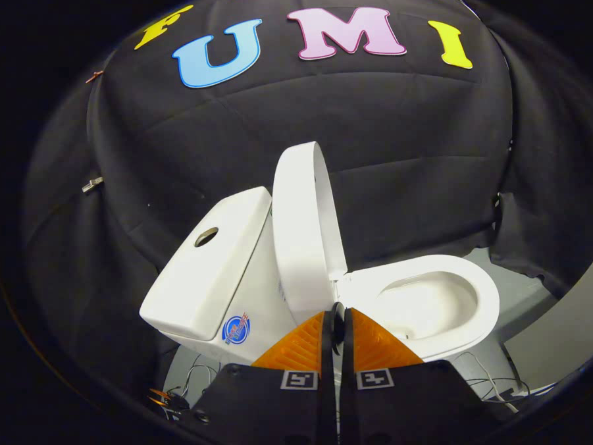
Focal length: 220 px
shallower of the tank located at <207, 266> and the seat located at <438, 272> = the tank
nearest pick (the surface at <393, 253>, the surface at <311, 299>) = the surface at <311, 299>
lens-to-surface at <415, 107> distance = 553 millimetres
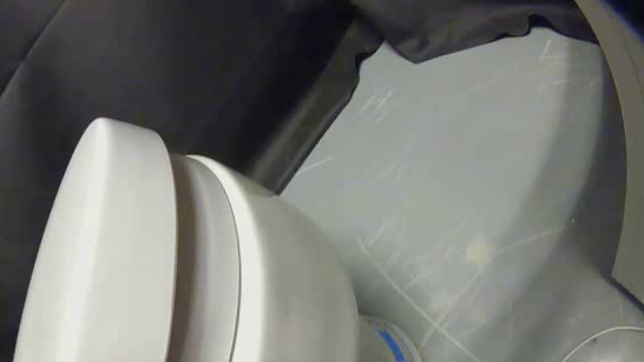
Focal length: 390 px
shallower of the surface at <277, 122> and the surface at <21, 77> = the surface at <21, 77>
nearest pick (the surface at <440, 234>, the surface at <237, 12>) = the surface at <440, 234>
lens-to-surface at <342, 144> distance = 818 millimetres
